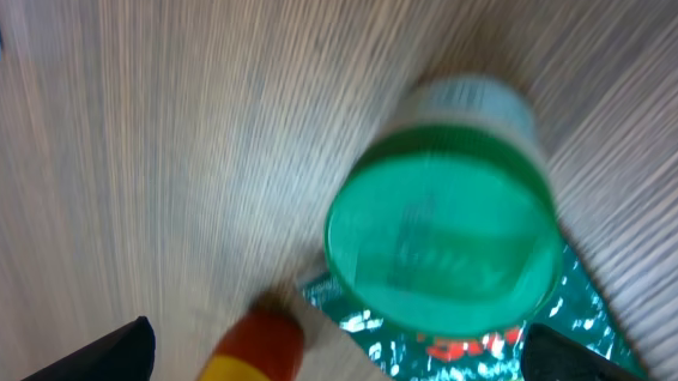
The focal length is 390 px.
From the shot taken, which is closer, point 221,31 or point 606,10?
point 606,10

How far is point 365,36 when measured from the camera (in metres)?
0.17

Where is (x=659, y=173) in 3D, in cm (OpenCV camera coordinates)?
(12.9, -0.7, 15.5)

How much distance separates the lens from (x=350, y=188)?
0.11 m

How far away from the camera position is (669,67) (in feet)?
0.45

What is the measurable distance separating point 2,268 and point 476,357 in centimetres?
49.0

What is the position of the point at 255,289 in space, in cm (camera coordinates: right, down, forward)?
(-6.1, 7.2, 28.2)

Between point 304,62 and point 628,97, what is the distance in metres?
0.13

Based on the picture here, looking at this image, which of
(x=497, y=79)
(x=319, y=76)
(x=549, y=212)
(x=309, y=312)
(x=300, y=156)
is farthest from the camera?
(x=309, y=312)

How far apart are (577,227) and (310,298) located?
0.493 feet

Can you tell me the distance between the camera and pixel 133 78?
224 mm

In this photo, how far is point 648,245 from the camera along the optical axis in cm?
17.0

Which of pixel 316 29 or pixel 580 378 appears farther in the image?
pixel 316 29

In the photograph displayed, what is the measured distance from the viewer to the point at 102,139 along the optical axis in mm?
259

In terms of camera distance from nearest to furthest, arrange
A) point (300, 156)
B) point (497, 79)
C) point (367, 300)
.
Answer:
point (367, 300) < point (497, 79) < point (300, 156)

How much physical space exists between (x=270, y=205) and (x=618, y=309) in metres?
0.19

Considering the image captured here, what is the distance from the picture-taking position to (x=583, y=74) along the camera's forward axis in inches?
5.81

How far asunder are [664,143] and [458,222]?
109 mm

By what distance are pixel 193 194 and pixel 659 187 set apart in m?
0.25

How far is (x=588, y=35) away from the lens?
0.14 meters

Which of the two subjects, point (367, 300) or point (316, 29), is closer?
point (367, 300)

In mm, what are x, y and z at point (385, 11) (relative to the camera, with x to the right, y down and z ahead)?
(19, -73, 161)

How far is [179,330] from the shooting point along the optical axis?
1.154 feet
